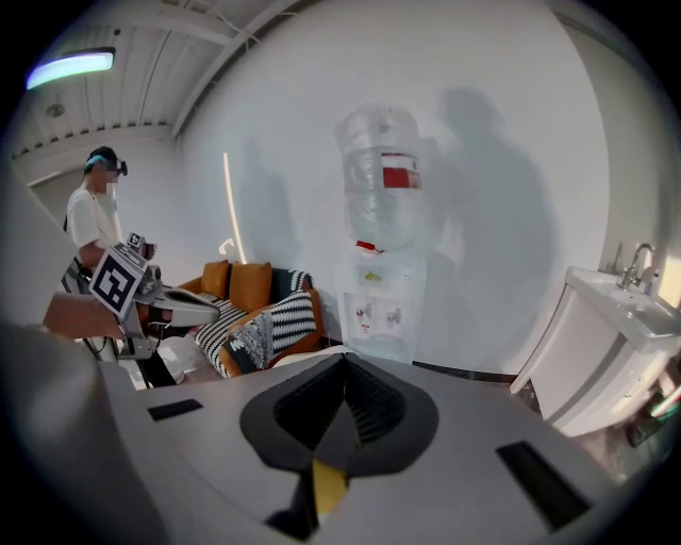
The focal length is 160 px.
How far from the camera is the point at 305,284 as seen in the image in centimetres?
101.1

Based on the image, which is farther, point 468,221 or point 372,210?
point 468,221

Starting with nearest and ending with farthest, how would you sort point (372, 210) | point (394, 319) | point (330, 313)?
point (372, 210), point (394, 319), point (330, 313)

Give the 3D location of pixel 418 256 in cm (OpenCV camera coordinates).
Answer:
(22.2, -5.1, 45.2)

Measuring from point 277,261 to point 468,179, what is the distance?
3.915 ft

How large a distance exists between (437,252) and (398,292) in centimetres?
32.5

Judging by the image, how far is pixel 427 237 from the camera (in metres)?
0.62

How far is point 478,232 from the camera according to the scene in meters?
0.52

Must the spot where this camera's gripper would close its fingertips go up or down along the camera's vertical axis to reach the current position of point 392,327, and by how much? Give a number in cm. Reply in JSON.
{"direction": "down", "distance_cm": 13.4}

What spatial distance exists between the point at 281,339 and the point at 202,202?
6.369 feet

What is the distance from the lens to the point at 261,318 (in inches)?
27.56

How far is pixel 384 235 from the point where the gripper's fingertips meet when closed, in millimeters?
411

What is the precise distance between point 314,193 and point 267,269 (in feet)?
1.89

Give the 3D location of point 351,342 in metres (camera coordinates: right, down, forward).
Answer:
(0.032, 0.288, 0.636)

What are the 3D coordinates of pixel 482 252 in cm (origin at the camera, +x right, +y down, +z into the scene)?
(56.3, -8.3, 53.2)

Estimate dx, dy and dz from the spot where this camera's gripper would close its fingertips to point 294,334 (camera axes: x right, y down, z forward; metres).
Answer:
(-0.252, 0.268, 0.679)

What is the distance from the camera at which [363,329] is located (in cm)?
60.6

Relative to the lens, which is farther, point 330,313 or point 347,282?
point 330,313

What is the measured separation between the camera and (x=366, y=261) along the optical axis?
49.0 cm

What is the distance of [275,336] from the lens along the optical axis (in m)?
0.69

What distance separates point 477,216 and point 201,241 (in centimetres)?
278.9

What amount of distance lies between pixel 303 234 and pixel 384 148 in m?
0.67

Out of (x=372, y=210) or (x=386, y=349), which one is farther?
(x=386, y=349)

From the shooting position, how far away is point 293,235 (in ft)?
3.16

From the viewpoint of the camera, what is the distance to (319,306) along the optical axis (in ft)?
3.41

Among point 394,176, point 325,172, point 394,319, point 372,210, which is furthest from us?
point 325,172

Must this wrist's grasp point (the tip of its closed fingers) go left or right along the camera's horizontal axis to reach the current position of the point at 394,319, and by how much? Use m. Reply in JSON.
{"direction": "right", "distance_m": 0.172}
